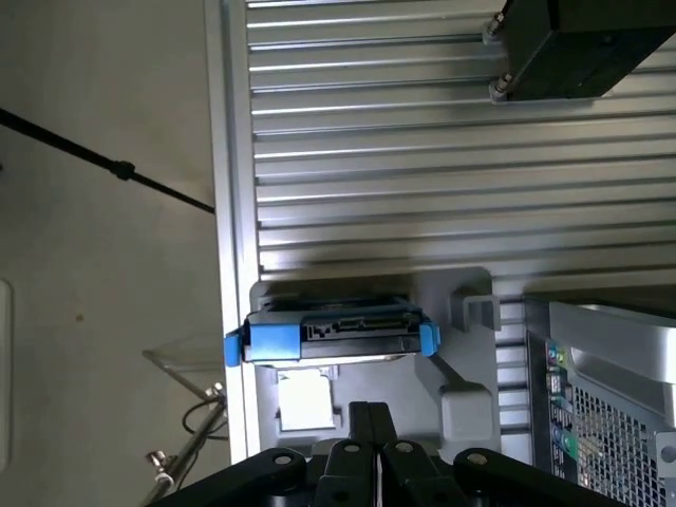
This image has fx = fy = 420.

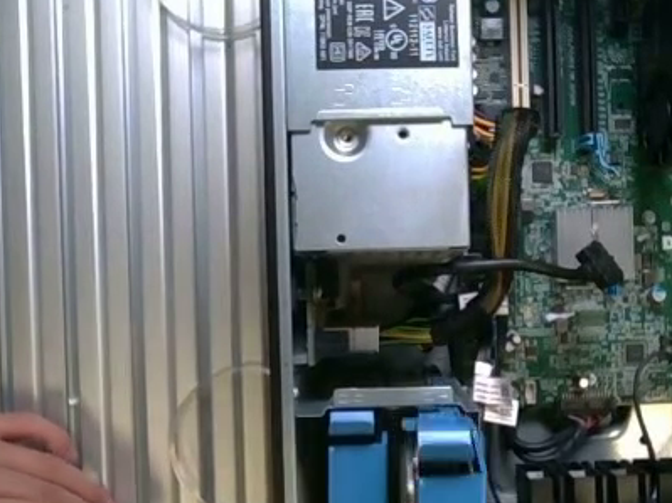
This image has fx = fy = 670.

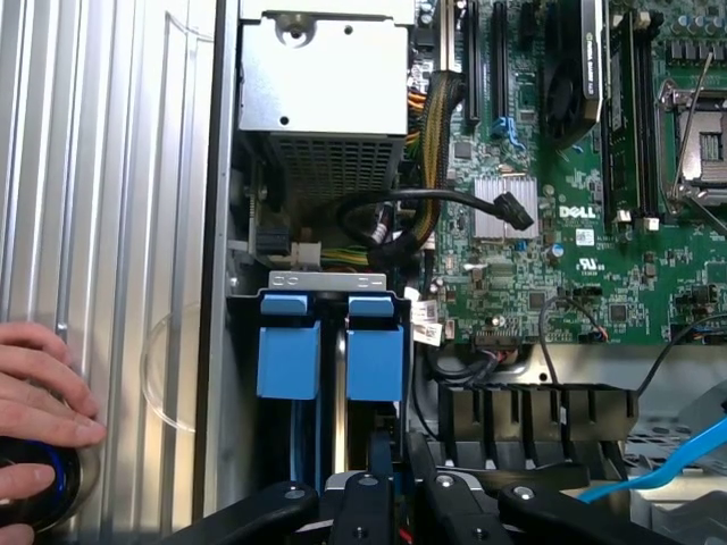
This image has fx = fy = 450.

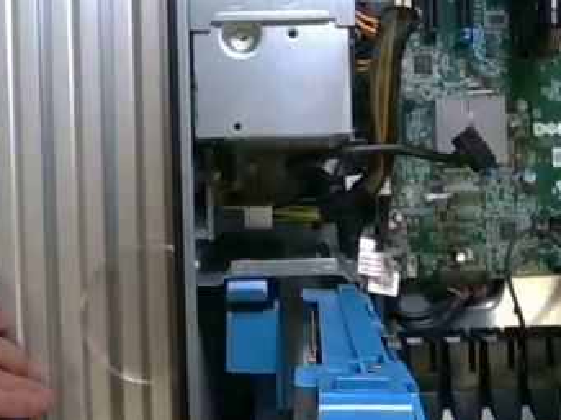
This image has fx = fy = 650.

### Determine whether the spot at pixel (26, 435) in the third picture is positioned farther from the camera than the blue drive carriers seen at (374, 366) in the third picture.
Yes

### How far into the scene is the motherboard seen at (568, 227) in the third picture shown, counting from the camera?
Roughly 12.6 inches

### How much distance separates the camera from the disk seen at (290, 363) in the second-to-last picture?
Roughly 6.6 inches

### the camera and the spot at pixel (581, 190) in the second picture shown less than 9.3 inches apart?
No

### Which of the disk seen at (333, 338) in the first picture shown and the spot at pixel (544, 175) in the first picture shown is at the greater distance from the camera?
The spot at pixel (544, 175) in the first picture shown

